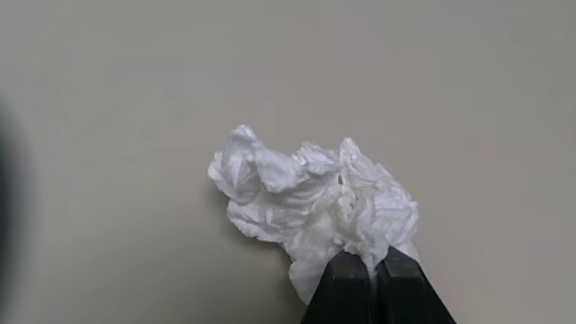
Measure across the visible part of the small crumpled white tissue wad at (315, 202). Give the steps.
Real size: about 3.2 cm
Endpoints: (272, 242), (366, 156)
Apparent size = sqrt((366 - 272)^2 + (242 - 156)^2) = 127 px
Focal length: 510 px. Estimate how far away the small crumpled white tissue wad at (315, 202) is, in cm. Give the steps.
Distance from the camera = focal length * real size / apparent size = 510 * 3.2 / 127 = 12.9 cm
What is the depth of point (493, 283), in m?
0.15
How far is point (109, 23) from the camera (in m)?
0.20
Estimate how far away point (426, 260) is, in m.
0.15
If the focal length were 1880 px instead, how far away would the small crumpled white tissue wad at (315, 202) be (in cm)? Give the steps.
Distance from the camera = focal length * real size / apparent size = 1880 * 3.2 / 127 = 47.4 cm
